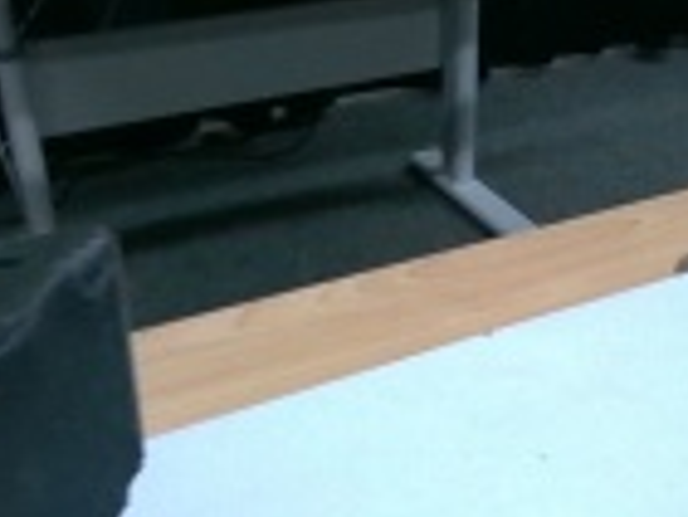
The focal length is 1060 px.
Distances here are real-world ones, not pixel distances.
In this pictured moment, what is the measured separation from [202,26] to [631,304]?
1430 mm

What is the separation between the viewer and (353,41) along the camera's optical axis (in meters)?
1.90

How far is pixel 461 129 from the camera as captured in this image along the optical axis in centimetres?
197.0

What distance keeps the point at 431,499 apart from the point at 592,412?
7.9 centimetres

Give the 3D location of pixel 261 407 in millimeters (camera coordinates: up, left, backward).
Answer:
(-57, 30, -406)

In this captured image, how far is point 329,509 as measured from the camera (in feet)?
1.16

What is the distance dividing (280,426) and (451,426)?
63 mm

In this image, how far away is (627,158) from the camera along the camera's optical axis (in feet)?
7.07

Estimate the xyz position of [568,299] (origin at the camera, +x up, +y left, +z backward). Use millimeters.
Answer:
(-20, -107, -491)

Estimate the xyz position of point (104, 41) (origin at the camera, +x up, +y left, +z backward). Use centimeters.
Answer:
(33.4, 36.1, -173.9)

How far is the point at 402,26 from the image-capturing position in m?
1.92

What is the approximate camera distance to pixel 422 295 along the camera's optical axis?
50.2cm

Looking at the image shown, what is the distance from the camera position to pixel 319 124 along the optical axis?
2380 mm

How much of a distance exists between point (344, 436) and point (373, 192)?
1705 mm

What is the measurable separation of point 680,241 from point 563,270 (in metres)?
0.07

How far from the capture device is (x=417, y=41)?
1948 mm

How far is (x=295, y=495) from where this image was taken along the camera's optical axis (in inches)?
14.23
